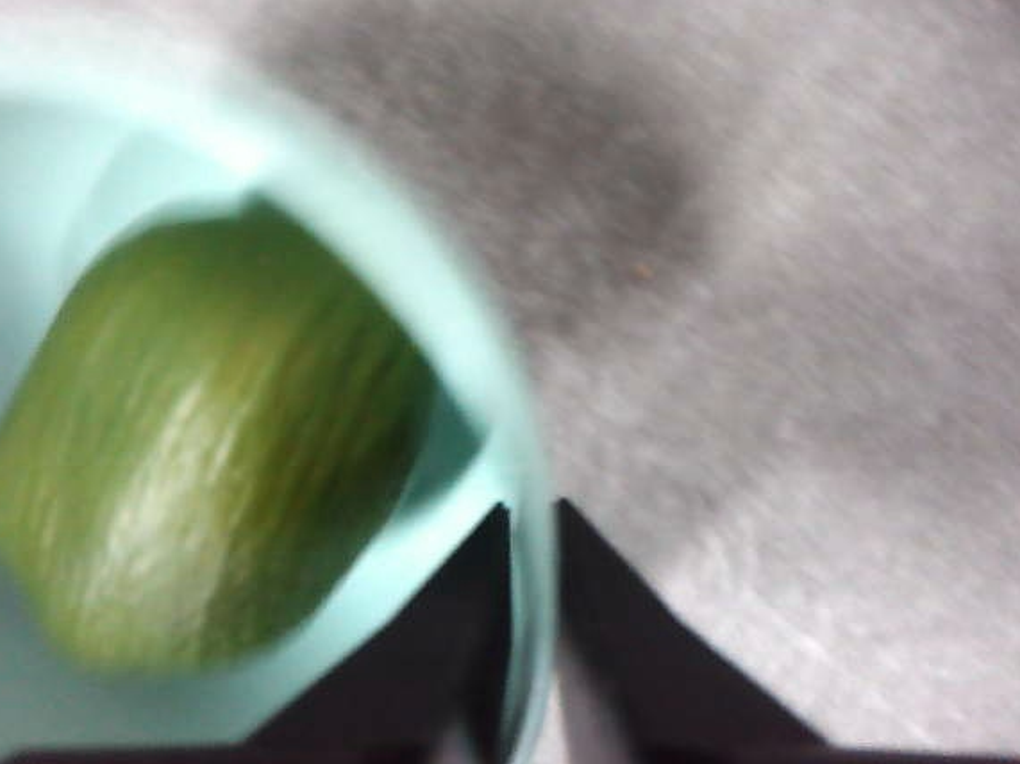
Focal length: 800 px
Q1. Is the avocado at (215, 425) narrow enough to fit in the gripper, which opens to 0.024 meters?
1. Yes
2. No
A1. 2.

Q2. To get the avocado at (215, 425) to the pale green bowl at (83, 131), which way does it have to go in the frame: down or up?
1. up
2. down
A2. 1.

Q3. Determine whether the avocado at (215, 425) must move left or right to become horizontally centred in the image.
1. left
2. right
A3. 2.

